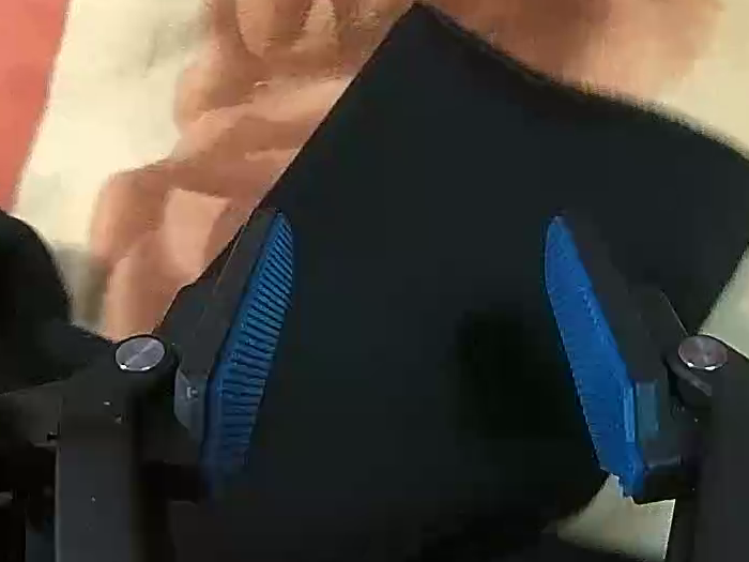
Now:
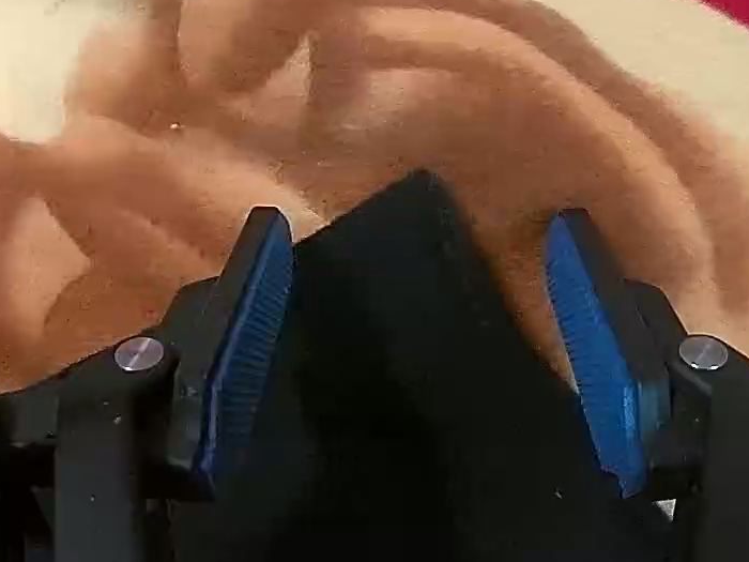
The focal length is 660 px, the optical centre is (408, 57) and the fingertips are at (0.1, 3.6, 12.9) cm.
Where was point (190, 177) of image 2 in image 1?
[279, 108]
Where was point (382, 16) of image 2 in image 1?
out of view
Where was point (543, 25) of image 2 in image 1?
out of view
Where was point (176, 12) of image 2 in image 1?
[234, 20]
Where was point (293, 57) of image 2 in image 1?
out of view
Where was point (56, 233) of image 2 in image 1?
[195, 201]
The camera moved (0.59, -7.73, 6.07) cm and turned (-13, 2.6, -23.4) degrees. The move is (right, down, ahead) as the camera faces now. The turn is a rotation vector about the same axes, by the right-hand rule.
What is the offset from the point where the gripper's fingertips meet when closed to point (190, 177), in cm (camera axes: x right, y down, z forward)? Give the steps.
Same point in image 1: (279, 108)
Lens distortion: small
Without the rotation = (279, 108) rotated by (13, -2.6, 23.4) degrees = (267, -102)
Shift in y = -102 − 177 = -279 px
Pixels from centre = -102 − 57 = -159 px
Depth = (focal length × move down − pixels from centre × move ahead) / shift = (660 × (-7.73) − (-159) × 6.07) / (-279) = (-5101.8 − (-965.13)) / (-279) = -4136.67 / (-279) = 14.8 cm
Right of the camera ≈ -5.1 cm
Down from the camera ≈ 2.8 cm
From the fingertips = (right, down, depth) − fingertips = (-5.1, 2.8, 14.8) − (0.1, 3.6, 12.9) = (-5.2, -0.8, 1.9) cm
Between the fingers? no
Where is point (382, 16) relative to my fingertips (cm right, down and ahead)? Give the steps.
Same point in image 1: out of view, so can't triangulate
Estimated depth ≈ 13.9 cm
Right of the camera = (x − centre x) × depth / focal length = (382 − 408) × 13.9 / 660 = -0.5 cm
Down from the camera = (y − centre y) × depth / focal length = (16 − 57) × 13.9 / 660 = -0.9 cm
From the fingertips = (right, down, depth) − fingertips = (-0.5, -0.9, 13.9) − (0.1, 3.6, 12.9) = (-0.6, -4.5, 1.0) cm
Between the fingers? no
